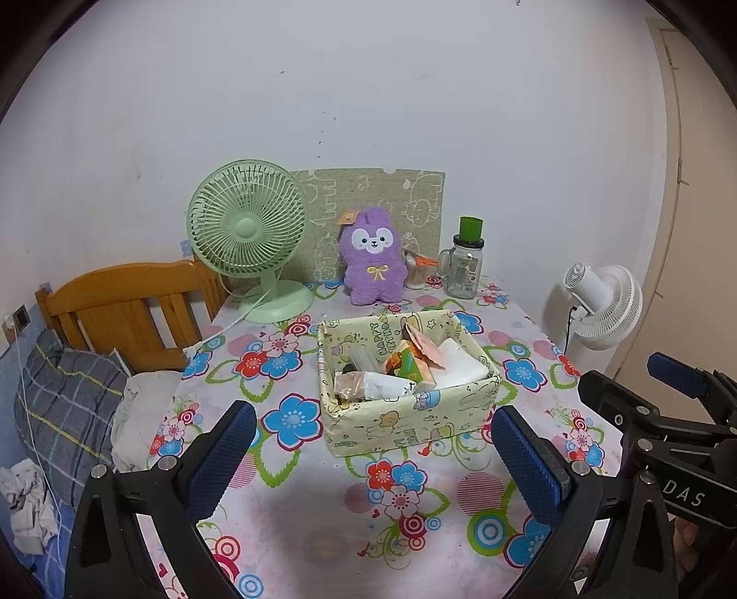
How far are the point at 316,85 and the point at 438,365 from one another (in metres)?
0.630

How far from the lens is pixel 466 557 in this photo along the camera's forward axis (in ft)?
0.651

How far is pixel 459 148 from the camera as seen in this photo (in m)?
0.581

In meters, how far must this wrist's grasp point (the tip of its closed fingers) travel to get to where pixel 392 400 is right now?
0.141

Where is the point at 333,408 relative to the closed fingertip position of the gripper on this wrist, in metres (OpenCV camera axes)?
(-0.035, 0.045, 0.124)

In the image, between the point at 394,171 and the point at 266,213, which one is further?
the point at 394,171

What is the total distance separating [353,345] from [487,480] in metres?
0.254

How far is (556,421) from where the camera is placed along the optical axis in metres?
0.334

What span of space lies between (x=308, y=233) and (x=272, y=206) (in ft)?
0.823

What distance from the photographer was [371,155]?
57.5cm

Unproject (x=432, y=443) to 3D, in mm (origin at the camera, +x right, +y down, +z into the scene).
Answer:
(76, 152, 326)

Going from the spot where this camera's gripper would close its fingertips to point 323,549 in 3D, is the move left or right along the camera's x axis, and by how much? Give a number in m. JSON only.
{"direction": "left", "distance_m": 0.048}

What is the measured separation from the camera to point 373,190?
0.621 m

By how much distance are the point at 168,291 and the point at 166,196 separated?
0.260 m

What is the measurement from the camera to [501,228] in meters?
0.707

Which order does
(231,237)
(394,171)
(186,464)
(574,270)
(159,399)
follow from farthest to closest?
(574,270)
(394,171)
(159,399)
(231,237)
(186,464)

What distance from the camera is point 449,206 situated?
2.168 feet

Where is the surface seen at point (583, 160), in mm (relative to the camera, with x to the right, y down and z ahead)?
(674, -514, 599)

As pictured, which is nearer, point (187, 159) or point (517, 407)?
point (517, 407)

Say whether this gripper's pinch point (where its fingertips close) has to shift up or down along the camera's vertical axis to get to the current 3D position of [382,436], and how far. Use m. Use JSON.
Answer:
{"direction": "down", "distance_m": 0.088}

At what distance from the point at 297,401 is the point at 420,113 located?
2.157ft

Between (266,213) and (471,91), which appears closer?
(266,213)

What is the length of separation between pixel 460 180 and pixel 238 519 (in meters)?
0.789

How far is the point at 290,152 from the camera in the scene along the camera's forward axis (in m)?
0.545

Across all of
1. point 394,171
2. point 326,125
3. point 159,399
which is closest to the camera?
point 159,399

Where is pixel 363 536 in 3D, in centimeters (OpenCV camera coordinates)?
(-0.8, 21.7, 22.8)

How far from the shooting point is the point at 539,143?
22.59 inches
